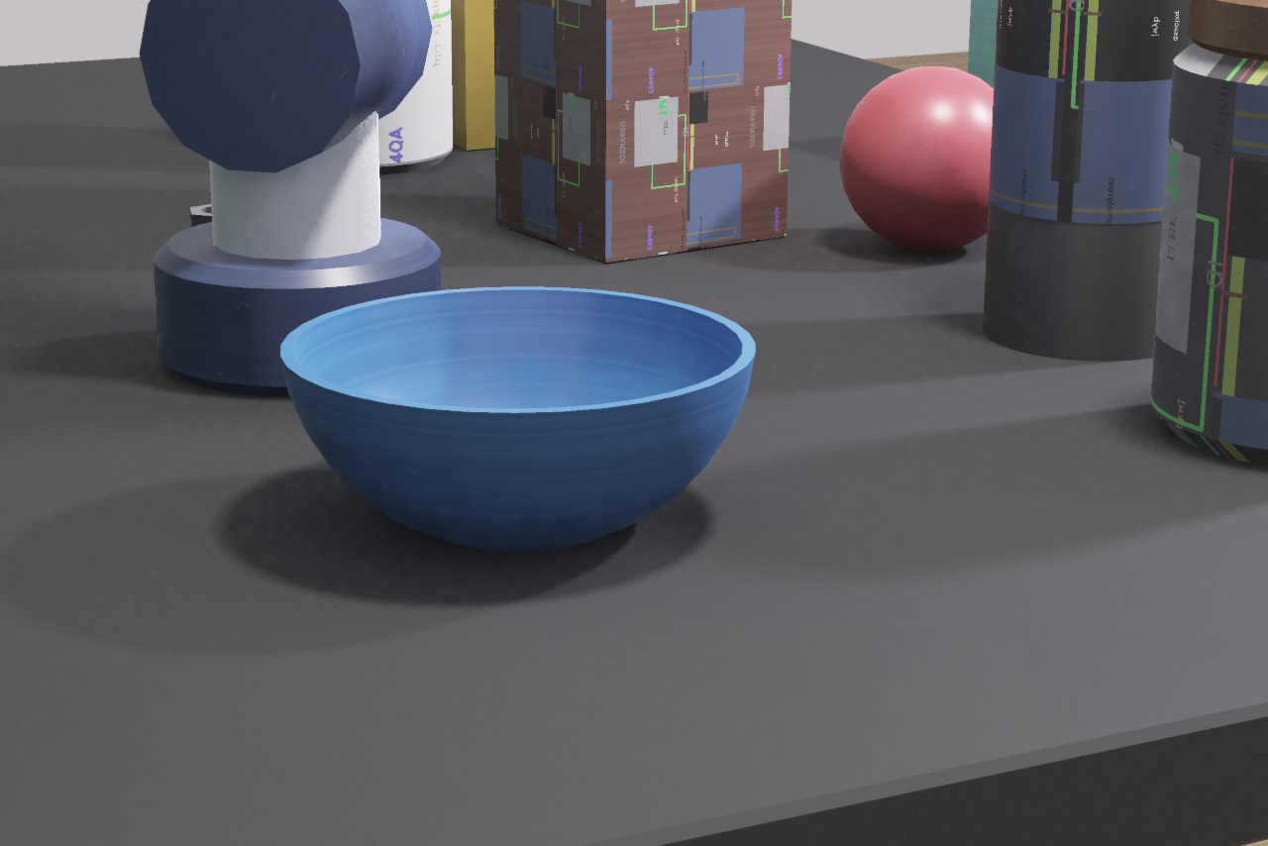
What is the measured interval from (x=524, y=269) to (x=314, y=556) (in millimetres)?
273

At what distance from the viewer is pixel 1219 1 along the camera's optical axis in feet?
2.037

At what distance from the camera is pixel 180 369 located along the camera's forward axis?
0.702 metres

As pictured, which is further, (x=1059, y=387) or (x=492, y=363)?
(x=1059, y=387)

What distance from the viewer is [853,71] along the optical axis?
3.986 feet

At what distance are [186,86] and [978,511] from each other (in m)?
0.238

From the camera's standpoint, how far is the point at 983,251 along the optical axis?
86.3 centimetres

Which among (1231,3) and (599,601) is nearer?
(599,601)

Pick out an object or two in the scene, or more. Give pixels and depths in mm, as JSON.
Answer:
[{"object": "ball", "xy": [921, 158], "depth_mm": 826}]

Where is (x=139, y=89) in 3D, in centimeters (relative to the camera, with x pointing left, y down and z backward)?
(22.2, -15.0, -115.7)

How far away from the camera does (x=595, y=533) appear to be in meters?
0.573

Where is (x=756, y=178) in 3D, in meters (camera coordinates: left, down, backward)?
(-0.041, -0.082, -0.866)

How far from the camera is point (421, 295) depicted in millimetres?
632

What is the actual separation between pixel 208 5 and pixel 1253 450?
0.951 ft

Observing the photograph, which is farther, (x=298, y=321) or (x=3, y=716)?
(x=298, y=321)

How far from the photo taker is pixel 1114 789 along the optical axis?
0.485 metres

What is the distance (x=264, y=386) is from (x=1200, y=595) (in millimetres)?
263

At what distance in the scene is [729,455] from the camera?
647 mm
